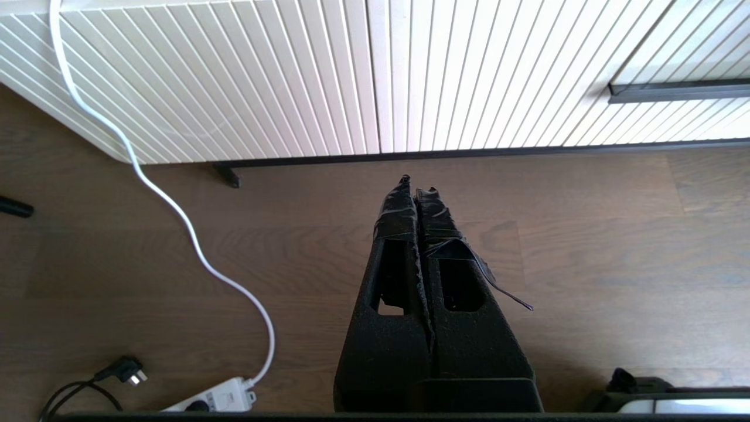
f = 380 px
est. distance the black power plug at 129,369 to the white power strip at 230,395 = 200 mm
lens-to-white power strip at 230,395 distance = 609 mm
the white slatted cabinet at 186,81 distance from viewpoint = 465 mm
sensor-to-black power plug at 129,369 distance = 654 mm
